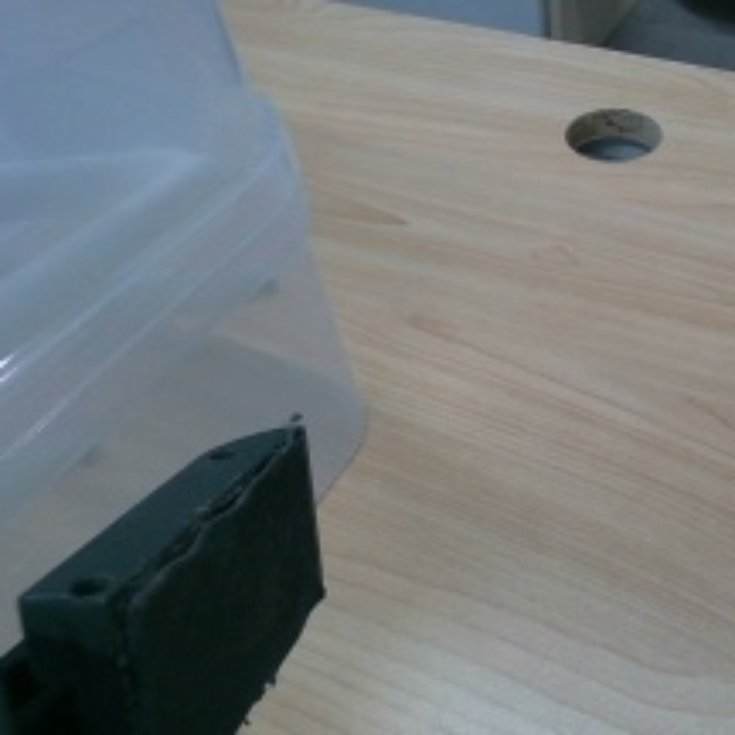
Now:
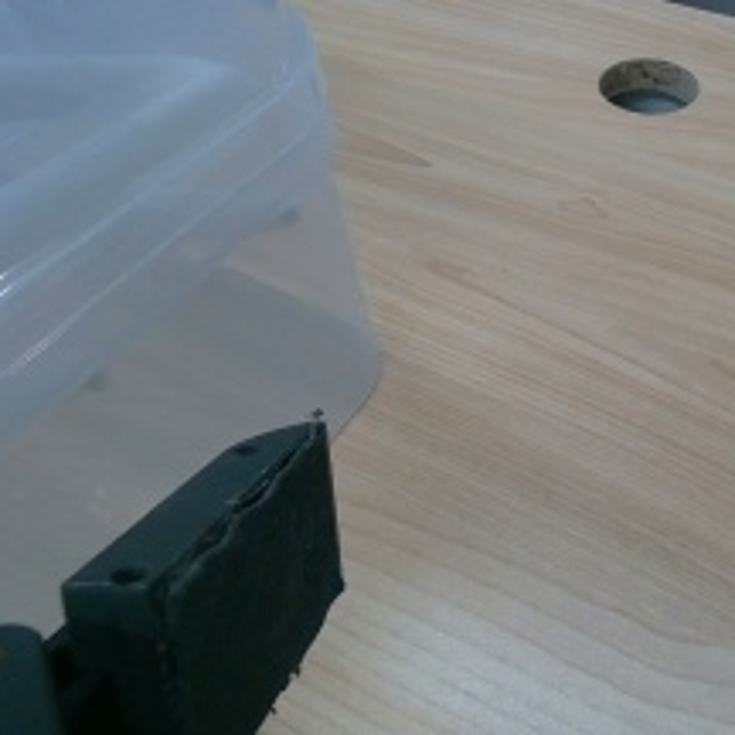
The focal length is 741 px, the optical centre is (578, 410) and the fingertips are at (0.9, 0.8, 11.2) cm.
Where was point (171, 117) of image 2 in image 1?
[155, 205]
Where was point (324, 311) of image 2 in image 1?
[309, 372]
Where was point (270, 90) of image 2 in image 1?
[246, 172]
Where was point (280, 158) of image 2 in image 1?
[259, 234]
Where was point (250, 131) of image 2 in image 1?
[229, 211]
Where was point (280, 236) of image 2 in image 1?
[263, 305]
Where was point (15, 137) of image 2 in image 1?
[10, 234]
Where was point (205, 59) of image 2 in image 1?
[184, 150]
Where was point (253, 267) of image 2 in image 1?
[240, 333]
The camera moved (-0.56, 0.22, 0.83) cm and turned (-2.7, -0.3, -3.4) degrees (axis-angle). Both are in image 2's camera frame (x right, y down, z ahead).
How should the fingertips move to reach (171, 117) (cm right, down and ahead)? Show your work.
Same point in image 1: (155, 205)
Lens distortion: small
Without the rotation = (155, 205) rotated by (2.7, 0.3, 3.4) degrees = (168, 142)
Disparity in y = 142 - 117 = 25 px
Pixels from centre = 142 - 410 = -268 px
Depth = (focal length * move down - pixels from centre * move ahead) / disparity = (741 * 0.22 - (-268) * 0.83) / 25 = (163.02 - (-222.44)) / 25 = 385.46 / 25 = 15.4 cm
Right of the camera = (x - centre x) * depth / focal length = (171 - 578) * 15.4 / 741 = -8.5 cm
Down from the camera = (y - centre y) * depth / focal length = (117 - 410) * 15.4 / 741 = -6.1 cm
From the fingertips = (right, down, depth) - fingertips = (-8.5, -6.1, 15.4) - (0.9, 0.8, 11.2) = (-9.4, -6.9, 4.2) cm
Between the fingers? no
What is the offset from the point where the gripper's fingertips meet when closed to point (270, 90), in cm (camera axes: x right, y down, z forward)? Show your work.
Same point in image 1: (246, 172)
Lens distortion: small
Without the rotation = (246, 172) rotated by (2.7, 0.3, 3.4) degrees = (261, 114)
Disparity in y = 114 - 90 = 24 px
Pixels from centre = 114 - 410 = -296 px
Depth = (focal length * move down - pixels from centre * move ahead) / disparity = (741 * 0.22 - (-296) * 0.83) / 24 = (163.02 - (-245.68)) / 24 = 408.7 / 24 = 17.0 cm
Right of the camera = (x - centre x) * depth / focal length = (270 - 578) * 17.0 / 741 = -7.1 cm
Down from the camera = (y - centre y) * depth / focal length = (90 - 410) * 17.0 / 741 = -7.3 cm
From the fingertips = (right, down, depth) - fingertips = (-7.1, -7.3, 17.0) - (0.9, 0.8, 11.2) = (-8.0, -8.1, 5.8) cm
Between the fingers? no
